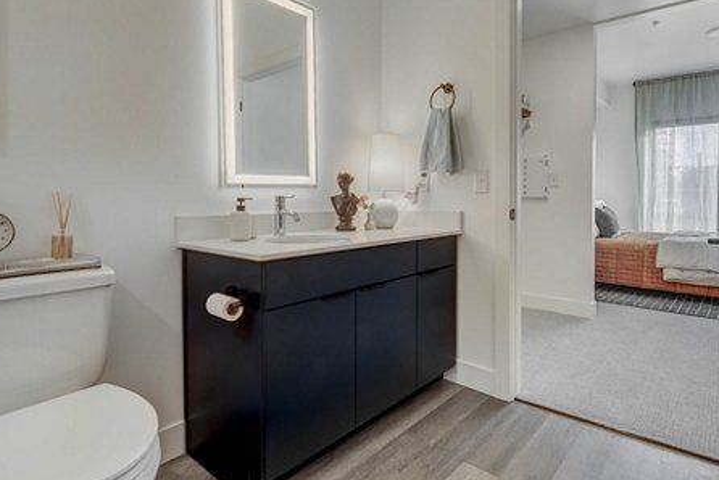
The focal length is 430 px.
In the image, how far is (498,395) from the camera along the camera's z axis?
2.16 meters

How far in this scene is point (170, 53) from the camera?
167cm

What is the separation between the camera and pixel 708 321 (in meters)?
3.26

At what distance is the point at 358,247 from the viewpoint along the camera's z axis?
5.53ft

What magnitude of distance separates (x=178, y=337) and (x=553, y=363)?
2.06 meters

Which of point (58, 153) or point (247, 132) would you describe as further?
point (247, 132)

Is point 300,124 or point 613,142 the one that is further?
point 613,142

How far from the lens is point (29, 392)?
1.26 meters

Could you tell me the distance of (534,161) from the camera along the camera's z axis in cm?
371

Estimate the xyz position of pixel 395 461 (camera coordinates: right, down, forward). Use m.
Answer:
(0.14, 0.84, 1.70)

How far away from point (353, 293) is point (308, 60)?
1.25 metres

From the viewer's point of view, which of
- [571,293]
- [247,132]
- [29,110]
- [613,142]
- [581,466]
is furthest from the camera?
[613,142]

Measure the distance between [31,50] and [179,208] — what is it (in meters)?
0.68

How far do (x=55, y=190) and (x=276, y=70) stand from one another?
107 centimetres

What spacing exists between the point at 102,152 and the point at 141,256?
1.30 feet

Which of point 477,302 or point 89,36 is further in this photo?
point 477,302

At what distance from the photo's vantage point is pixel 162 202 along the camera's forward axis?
5.57 feet

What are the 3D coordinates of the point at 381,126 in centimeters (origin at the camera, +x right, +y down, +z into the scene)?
(14, -70, 259)

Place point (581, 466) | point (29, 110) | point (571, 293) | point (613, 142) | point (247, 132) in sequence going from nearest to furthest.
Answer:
point (29, 110) < point (581, 466) < point (247, 132) < point (571, 293) < point (613, 142)

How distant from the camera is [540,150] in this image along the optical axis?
3680 millimetres

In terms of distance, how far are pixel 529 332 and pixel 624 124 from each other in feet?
14.2

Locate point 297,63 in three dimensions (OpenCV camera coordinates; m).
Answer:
(-0.31, -0.89, 2.14)

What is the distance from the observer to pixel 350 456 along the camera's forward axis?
5.69ft
